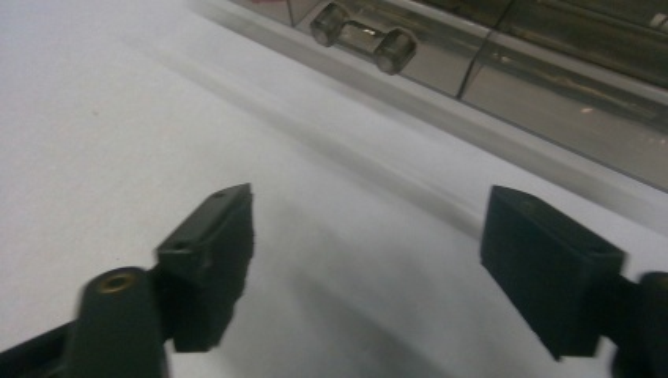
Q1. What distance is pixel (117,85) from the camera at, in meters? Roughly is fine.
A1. ~0.17 m.

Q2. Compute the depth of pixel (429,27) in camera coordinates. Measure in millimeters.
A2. ~101 mm.

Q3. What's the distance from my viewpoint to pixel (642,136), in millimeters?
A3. ~90 mm.

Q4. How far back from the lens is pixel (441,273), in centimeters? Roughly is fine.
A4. ~12 cm.

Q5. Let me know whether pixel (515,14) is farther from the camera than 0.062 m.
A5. Yes.

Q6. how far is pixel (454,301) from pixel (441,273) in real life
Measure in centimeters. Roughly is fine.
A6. ~1 cm.

